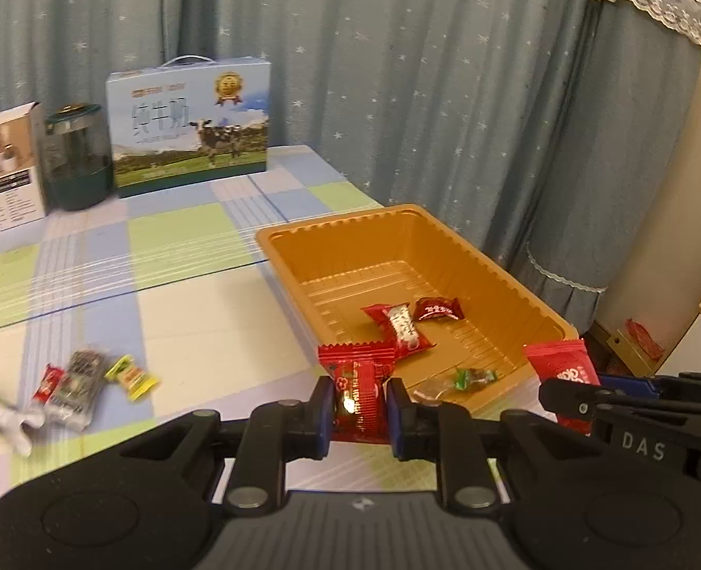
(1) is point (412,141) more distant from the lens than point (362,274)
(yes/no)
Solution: Yes
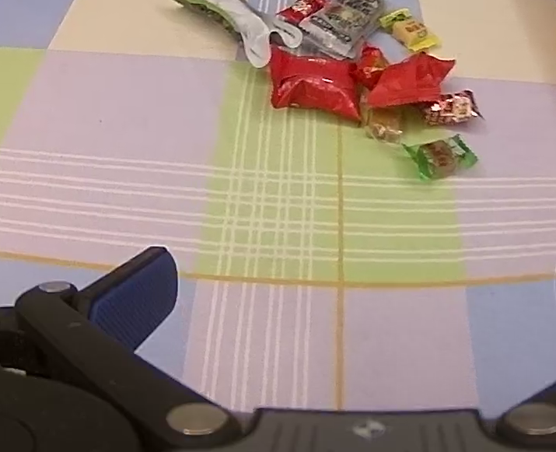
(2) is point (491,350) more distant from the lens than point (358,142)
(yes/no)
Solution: No
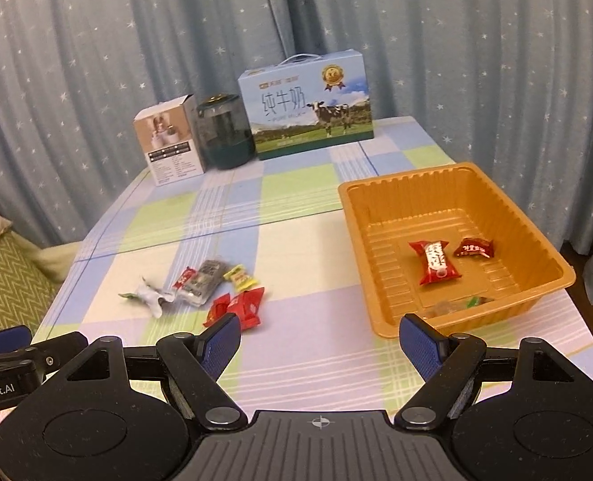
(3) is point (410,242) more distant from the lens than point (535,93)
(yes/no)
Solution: No
